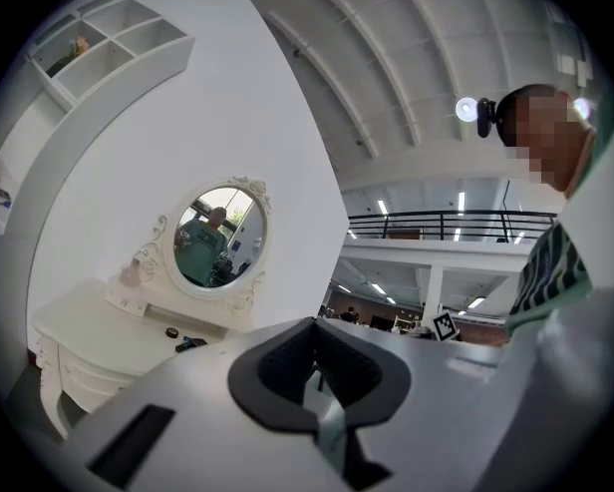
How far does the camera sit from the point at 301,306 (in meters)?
1.18

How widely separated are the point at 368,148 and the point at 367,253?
13.009ft

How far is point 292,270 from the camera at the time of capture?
1.09 meters

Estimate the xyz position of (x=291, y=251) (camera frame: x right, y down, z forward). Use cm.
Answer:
(-11.0, 4.3, 106.9)

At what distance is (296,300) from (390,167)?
5.47 meters

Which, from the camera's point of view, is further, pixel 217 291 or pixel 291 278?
pixel 291 278

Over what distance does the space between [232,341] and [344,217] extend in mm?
1639

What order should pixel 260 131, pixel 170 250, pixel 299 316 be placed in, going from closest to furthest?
pixel 170 250 < pixel 260 131 < pixel 299 316

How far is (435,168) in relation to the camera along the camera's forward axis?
347.1cm

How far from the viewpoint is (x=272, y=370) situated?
65 mm

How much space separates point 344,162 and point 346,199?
1531 mm

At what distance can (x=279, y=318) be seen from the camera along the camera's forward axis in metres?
1.02

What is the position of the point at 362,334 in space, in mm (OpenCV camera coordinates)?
(32, 53, 78)

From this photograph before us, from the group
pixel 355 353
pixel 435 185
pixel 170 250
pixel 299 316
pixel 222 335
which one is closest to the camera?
pixel 355 353

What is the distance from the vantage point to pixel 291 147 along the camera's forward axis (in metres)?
1.02

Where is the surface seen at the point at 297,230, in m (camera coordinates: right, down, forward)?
(-0.070, -0.118, 1.102)

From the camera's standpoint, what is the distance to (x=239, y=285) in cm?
80.1

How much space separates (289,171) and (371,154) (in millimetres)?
5313

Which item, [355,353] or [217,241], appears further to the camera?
[217,241]

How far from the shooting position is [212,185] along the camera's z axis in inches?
26.22

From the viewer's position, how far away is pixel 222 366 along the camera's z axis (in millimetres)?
51

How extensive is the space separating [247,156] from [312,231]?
72.2 cm
